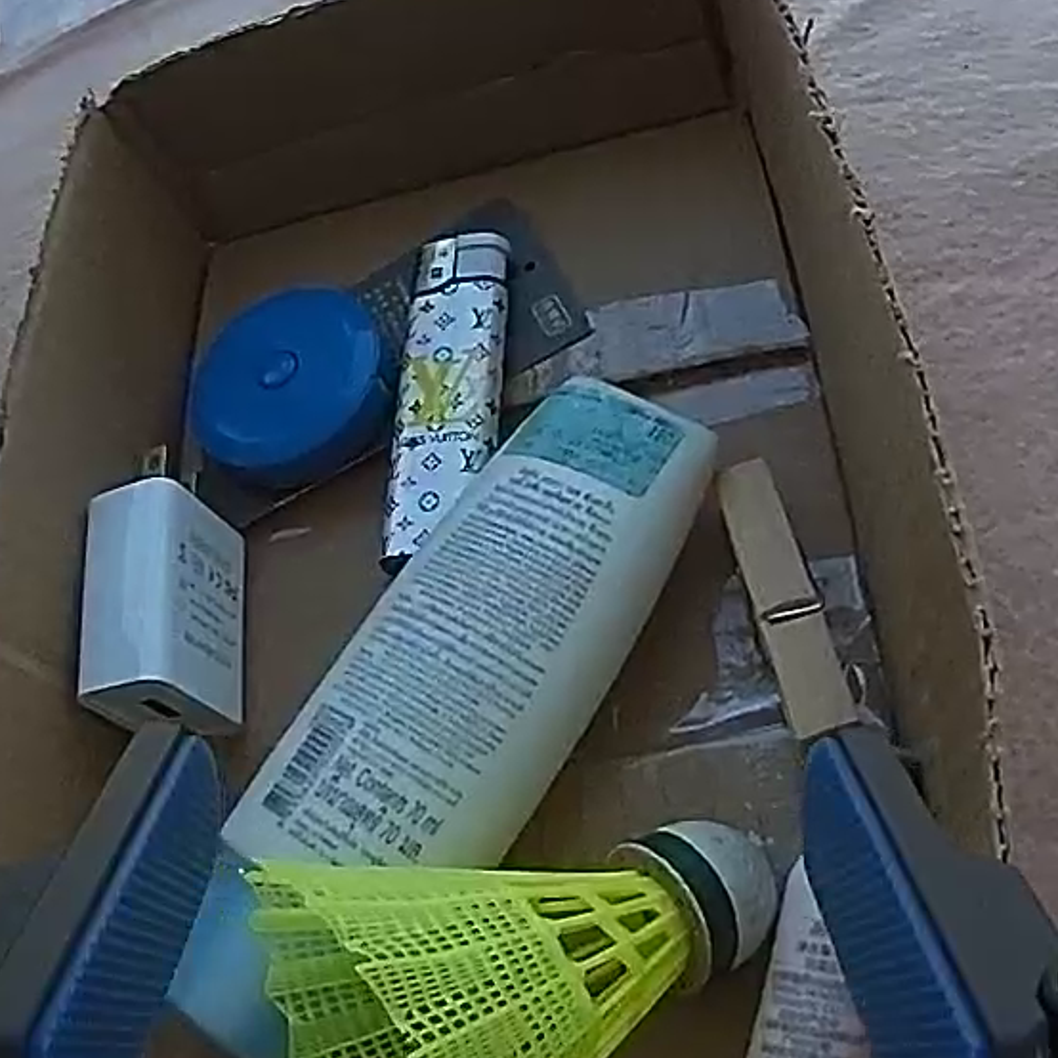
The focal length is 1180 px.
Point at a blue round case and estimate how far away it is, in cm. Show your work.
Pixel: (285, 388)
Edges: (191, 442), (390, 336)
Size in pixels = √((390 − 191)² + (442 − 336)²) = 225 px
Physical size ≈ 5.2 cm
Depth = focal length × physical size ÷ size in pixels = 1180 × 5.2 ÷ 225 = 27.3 cm
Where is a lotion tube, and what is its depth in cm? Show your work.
Pixel: (501, 608)
Edges: (343, 651), (541, 793)
Size in pixels = √((541 − 343)² + (793 − 651)²) = 244 px
Physical size ≈ 4.4 cm
Depth = focal length × physical size ÷ size in pixels = 1180 × 4.4 ÷ 244 = 21.3 cm
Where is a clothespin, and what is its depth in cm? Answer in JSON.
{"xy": [787, 598], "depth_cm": 20.6}
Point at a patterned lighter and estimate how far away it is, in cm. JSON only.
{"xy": [444, 398], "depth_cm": 25.3}
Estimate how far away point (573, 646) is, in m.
0.201
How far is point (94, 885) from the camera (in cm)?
8.3
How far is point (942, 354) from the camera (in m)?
0.242
